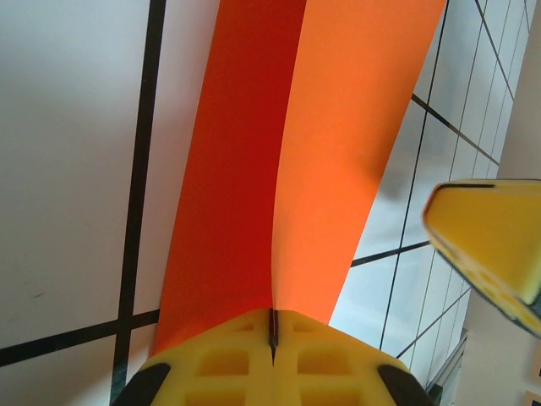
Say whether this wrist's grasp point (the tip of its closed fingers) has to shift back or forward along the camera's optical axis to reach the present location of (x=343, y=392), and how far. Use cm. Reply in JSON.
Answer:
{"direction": "back", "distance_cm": 3.5}

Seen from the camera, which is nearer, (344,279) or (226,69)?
(226,69)

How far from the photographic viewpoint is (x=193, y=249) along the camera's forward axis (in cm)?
9.7

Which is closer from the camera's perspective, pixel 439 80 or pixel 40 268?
pixel 40 268

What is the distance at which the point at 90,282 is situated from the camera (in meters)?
0.078

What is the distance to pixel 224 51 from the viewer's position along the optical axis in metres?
0.092

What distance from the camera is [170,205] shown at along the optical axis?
0.090 meters

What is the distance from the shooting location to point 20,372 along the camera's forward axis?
0.230ft

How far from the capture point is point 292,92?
117 millimetres

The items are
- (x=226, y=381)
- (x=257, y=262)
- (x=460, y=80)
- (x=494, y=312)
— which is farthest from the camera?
(x=494, y=312)

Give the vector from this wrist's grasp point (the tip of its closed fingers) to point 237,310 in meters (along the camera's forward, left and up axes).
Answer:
(0.020, 0.012, -0.002)

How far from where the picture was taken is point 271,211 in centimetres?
11.4

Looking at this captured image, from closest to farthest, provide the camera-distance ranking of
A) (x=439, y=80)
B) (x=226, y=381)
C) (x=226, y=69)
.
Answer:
(x=226, y=381) < (x=226, y=69) < (x=439, y=80)

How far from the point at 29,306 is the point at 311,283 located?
4.29 inches

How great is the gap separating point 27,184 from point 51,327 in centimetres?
3.2

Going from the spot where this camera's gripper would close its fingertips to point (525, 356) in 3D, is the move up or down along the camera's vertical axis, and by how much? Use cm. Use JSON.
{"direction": "down", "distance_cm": 22.5}

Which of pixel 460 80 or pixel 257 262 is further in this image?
pixel 460 80

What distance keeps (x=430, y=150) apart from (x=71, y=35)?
0.796ft

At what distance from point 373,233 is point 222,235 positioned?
0.395ft

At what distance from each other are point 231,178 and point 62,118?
47 mm

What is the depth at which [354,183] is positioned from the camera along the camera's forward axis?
16.5cm

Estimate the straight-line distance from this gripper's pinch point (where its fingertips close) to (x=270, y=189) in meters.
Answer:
0.044

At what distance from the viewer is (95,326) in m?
0.080

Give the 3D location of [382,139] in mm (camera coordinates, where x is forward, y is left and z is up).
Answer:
(180, -61, 35)

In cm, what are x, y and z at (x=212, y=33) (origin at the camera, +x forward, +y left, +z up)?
(9.0, 1.5, 4.6)

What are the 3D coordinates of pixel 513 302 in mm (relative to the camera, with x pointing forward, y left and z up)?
(111, -82, -33)
